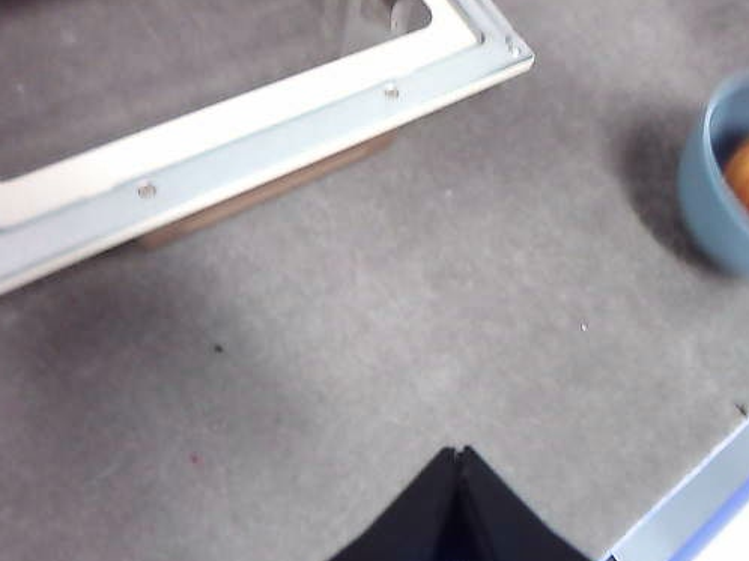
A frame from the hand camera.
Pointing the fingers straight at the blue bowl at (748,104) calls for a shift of 16.5 cm to the right and 5.6 cm up.
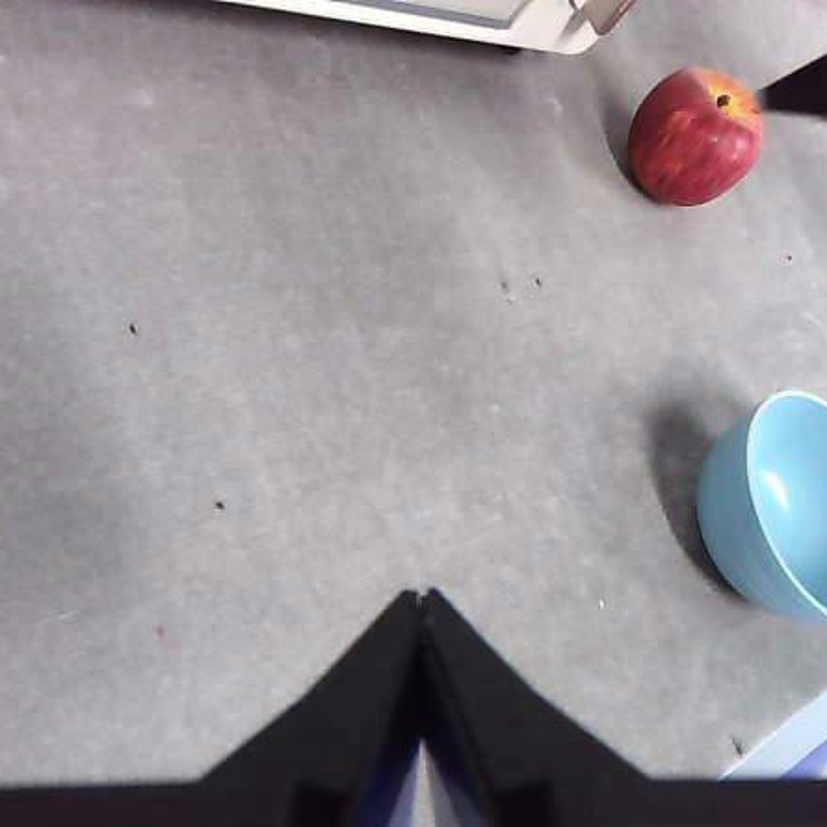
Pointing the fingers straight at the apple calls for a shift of 15.6 cm to the right and 6.9 cm up.
